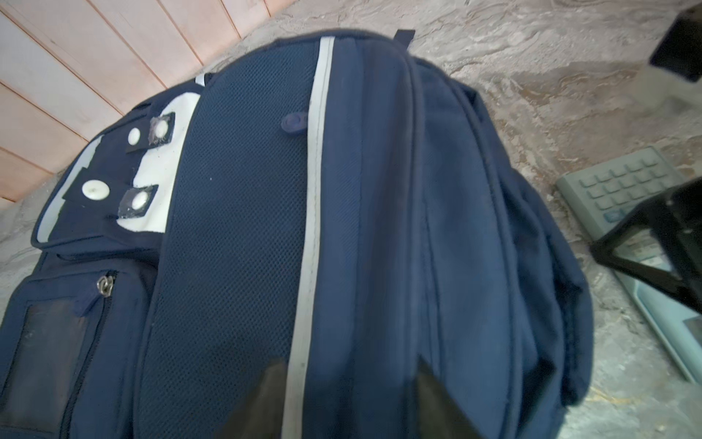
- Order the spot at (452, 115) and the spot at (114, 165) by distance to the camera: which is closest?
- The spot at (452, 115).
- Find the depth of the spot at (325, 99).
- 12.9 cm.
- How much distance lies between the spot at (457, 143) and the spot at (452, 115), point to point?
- 1.8 cm.
